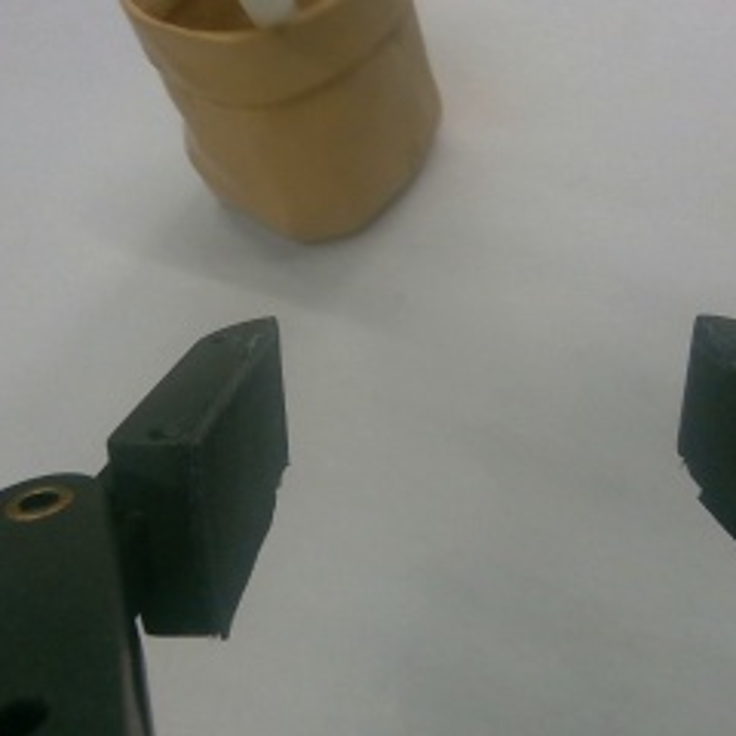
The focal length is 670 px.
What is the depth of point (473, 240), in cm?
22.1
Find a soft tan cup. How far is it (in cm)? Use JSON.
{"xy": [305, 96], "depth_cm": 17.1}
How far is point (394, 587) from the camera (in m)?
0.17
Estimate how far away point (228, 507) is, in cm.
7.9
